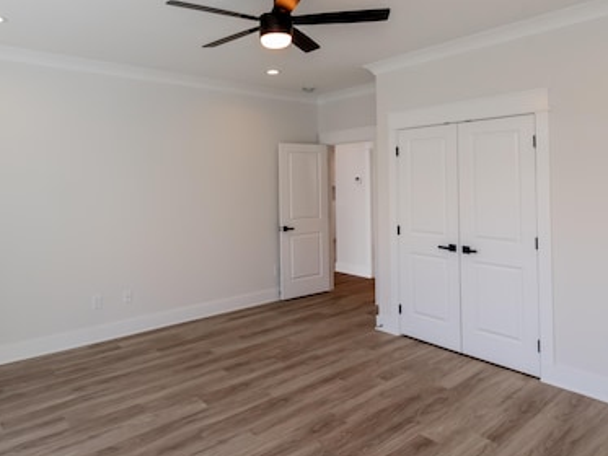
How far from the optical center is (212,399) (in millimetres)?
3178

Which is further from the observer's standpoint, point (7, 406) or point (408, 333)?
point (408, 333)

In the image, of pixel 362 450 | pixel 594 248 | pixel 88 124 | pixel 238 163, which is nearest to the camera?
pixel 362 450

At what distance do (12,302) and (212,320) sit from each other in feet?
6.81

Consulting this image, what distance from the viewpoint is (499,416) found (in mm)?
3100

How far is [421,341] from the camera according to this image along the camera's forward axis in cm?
444

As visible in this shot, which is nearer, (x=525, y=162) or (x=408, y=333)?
(x=525, y=162)

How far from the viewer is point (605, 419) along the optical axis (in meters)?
3.11

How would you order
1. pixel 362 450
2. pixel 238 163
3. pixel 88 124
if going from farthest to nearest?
pixel 238 163 → pixel 88 124 → pixel 362 450

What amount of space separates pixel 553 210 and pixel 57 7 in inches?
156

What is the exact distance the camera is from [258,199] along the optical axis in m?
5.53

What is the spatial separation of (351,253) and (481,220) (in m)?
4.13

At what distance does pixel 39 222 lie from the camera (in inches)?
150

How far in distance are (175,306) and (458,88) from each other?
367 cm

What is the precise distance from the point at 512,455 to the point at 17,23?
14.5 feet

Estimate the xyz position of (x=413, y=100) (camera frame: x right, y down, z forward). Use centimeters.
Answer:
(105, -127, 426)

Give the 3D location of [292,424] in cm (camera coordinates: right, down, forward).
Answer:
(-9, 127, 288)

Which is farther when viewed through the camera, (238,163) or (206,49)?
(238,163)

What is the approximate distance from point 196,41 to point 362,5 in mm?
1470

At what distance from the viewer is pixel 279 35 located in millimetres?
2376

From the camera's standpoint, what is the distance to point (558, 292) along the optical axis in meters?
3.55

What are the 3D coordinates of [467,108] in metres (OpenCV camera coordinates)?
(1.41, -1.07, 3.88)

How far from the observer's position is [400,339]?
4485 mm
